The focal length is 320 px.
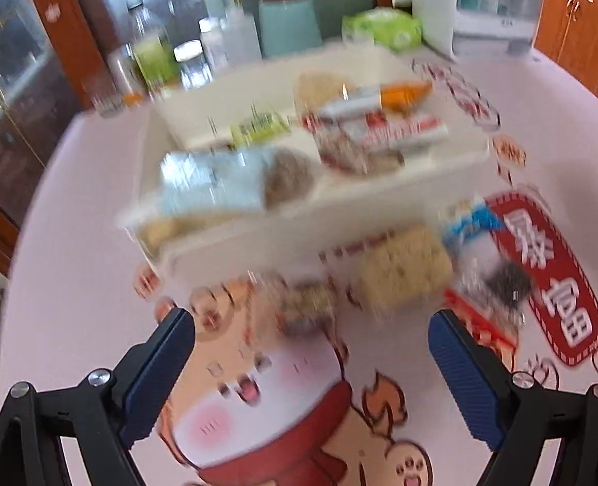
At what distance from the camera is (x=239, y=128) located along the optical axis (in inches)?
15.39

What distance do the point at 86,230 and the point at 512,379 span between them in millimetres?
454

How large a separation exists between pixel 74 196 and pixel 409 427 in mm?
524

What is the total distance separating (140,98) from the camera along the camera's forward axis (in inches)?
19.95

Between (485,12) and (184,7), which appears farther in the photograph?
(184,7)

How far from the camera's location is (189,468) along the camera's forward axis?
205 millimetres

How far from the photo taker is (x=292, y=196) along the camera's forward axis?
0.305 metres

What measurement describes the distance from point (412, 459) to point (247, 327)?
178 mm

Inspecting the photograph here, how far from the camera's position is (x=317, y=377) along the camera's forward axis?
0.240m

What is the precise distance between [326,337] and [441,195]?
0.162 metres

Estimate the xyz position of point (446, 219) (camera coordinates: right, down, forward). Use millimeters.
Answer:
(140, -21, 278)

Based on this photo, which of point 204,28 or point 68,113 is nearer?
point 204,28

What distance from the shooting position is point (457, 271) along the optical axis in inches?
10.65

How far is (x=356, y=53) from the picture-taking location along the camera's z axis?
1.199ft

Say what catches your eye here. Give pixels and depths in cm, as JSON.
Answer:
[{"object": "yellow rice cake", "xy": [405, 272], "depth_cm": 24.8}, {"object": "blue-white wrapper", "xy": [470, 223], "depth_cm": 27.0}, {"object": "white bin", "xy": [288, 232], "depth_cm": 24.6}, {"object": "small brown puffed snack", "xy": [309, 305], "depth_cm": 24.2}]

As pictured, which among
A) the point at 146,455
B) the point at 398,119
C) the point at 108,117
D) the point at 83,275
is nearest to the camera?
the point at 146,455

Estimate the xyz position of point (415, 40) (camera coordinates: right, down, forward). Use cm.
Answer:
(22.4, -38.9, 49.2)

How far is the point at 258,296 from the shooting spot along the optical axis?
0.284 meters
